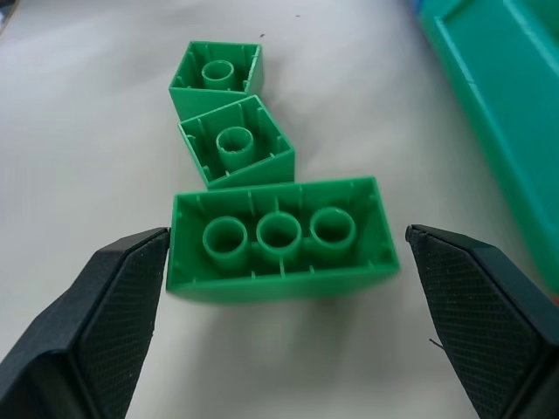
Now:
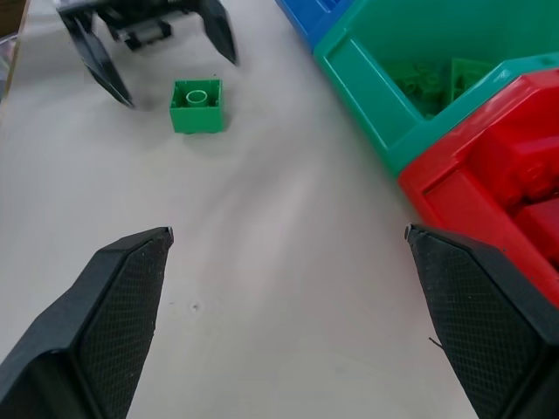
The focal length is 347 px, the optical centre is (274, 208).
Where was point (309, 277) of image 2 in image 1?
[334, 401]
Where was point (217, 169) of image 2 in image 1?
hidden
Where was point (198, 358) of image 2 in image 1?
out of view
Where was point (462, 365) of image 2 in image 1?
on the gripper
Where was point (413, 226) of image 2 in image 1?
on the gripper
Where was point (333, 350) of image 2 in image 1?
out of view
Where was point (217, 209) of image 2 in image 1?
hidden
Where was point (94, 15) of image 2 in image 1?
out of view
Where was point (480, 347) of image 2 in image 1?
on the gripper
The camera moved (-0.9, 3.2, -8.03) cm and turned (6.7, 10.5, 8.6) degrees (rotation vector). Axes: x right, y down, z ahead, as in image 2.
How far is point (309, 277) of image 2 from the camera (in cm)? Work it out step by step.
Match in image 1: (334, 401)
Lens distortion: small
Corrected for the turn = (334, 401) rotated by (-6.7, -10.5, -8.6) degrees = (305, 445)
Disparity in y = 445 − 277 = 168 px
Pixels from centre = 445 − 208 = 237 px
Depth = (focal length × move down − pixels from centre × move ahead) ÷ disparity = (347 × 3.2 − 237 × (-8.03)) ÷ 168 = (1110.4 − (-1903.11)) ÷ 168 = 3013.51 ÷ 168 = 17.9 cm
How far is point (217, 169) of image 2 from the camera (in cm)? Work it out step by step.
Match in image 1: hidden, so can't triangulate
Depth ≈ 22.4 cm
